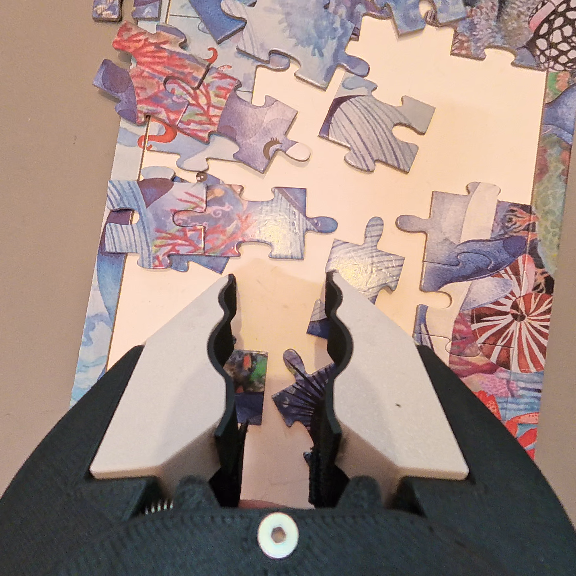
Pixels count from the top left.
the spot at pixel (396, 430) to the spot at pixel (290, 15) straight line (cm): 19.1
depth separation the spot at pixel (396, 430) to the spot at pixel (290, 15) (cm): 10.0
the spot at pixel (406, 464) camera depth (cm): 6.1
